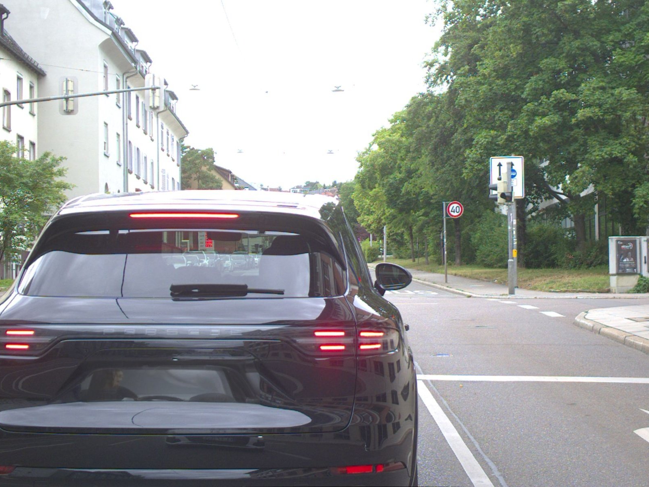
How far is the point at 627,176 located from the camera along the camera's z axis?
40852mm

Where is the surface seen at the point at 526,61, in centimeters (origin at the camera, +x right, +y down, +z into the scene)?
(636, -567, 4364)

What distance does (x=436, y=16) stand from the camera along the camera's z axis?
176 feet

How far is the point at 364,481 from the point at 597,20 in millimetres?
39766

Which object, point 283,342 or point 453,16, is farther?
point 453,16

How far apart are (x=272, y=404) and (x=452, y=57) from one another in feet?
192

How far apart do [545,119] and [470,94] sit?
1225cm

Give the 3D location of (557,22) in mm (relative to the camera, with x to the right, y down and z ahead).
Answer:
(7811, -7345, 46437)

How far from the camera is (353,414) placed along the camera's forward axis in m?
5.36

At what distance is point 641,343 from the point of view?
706 inches

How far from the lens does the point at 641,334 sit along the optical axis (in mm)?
18673

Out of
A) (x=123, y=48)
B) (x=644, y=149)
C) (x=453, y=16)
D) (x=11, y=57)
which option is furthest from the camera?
(x=123, y=48)

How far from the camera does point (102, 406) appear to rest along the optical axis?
518 centimetres

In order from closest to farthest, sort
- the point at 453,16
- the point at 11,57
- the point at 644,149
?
the point at 644,149 < the point at 453,16 < the point at 11,57

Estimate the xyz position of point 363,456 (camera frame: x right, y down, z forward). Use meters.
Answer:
(0.15, 0.81, 5.36)

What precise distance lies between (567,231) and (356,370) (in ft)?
187

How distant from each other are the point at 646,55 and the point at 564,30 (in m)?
3.20

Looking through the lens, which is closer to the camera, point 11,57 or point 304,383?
point 304,383

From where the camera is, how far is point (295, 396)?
17.7ft

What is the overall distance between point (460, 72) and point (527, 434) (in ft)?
136

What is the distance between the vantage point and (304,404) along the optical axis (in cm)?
537

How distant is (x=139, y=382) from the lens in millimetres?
5292

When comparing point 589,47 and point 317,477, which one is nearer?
point 317,477
